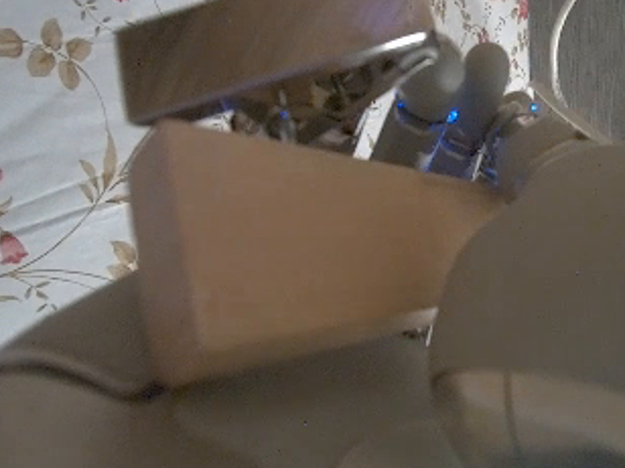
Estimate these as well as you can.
[INFO] pixel (122, 219) depth (from camera) (centimetres): 49.3
[INFO] far object pixel (481, 424) vs pixel (108, 128): pixel (108, 128)
[INFO] nearer item, pixel (522, 43) vs pixel (414, 148): pixel (414, 148)
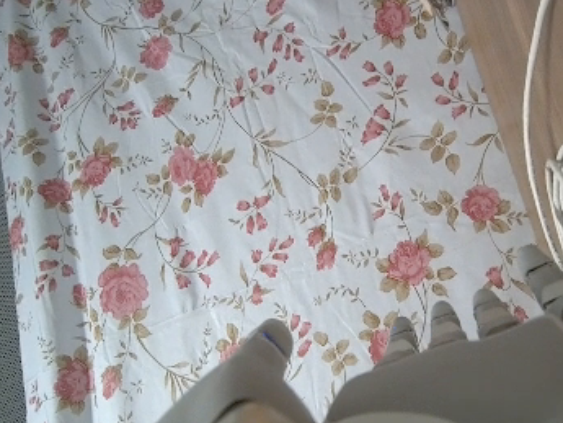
[INFO] pixel (7, 382) depth (from camera) (centimetres): 132.0
[INFO] far object pixel (348, 71) vs pixel (134, 151): pixel (134, 151)
[INFO] nearer item, pixel (217, 278) vs pixel (132, 67): pixel (217, 278)
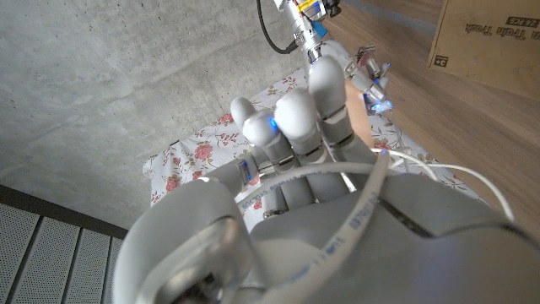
[INFO] pixel (390, 143) depth (from camera) (centimetres): 57.9
[INFO] far object pixel (97, 180) vs pixel (431, 149): pixel (97, 180)
